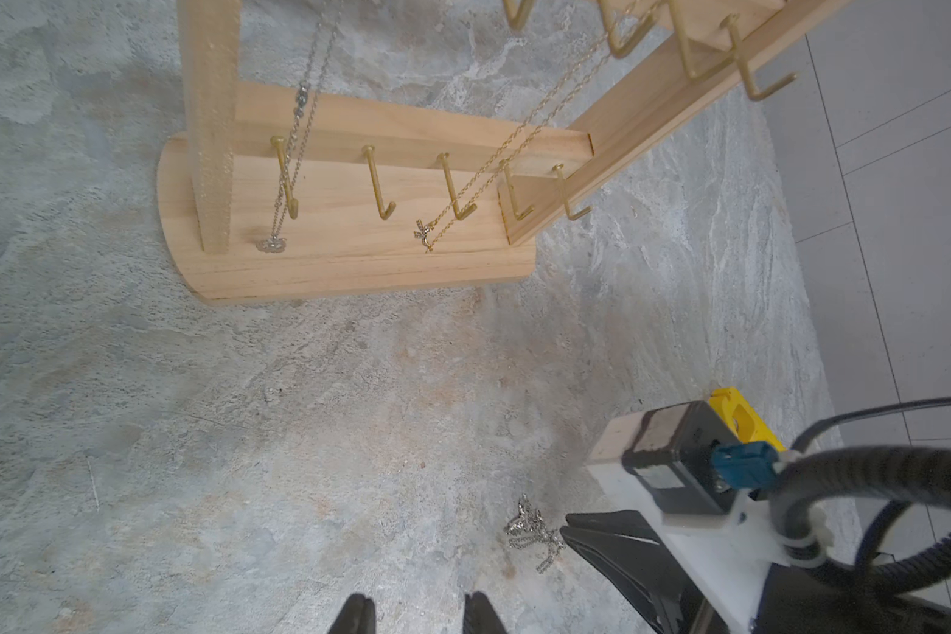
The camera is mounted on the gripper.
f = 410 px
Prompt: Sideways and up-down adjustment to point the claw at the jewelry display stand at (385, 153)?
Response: Left 0.016 m, then up 0.089 m.

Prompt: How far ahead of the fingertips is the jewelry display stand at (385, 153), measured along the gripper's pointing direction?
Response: 0.148 m.

